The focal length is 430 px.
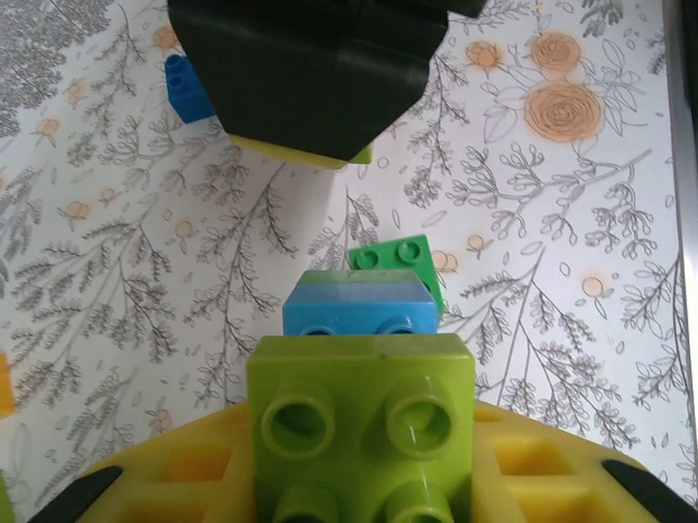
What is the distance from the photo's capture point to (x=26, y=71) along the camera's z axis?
11.06 inches

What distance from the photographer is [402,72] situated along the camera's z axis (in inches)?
3.88

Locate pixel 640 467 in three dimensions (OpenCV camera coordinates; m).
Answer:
(0.041, 0.030, 0.060)

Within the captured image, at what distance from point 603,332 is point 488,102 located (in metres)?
0.131

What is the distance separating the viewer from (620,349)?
179 millimetres

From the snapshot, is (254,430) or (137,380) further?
(137,380)

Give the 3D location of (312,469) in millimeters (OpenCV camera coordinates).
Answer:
(-6, 32, 64)

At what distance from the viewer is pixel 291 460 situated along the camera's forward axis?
64 millimetres

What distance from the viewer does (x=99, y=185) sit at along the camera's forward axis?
0.791 ft

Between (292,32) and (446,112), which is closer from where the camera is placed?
(292,32)

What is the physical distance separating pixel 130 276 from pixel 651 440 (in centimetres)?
24.7

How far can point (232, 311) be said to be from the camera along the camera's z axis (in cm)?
20.6

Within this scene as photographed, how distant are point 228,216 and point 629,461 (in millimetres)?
201

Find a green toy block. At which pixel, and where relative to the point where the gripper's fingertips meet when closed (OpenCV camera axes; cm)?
[361,409], offset (0.0, -1.2, -3.0)

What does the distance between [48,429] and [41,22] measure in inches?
10.93

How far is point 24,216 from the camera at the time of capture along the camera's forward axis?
24.0cm

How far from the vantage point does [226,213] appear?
225 millimetres

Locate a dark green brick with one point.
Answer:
(398, 262)

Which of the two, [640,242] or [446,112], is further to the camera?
[446,112]
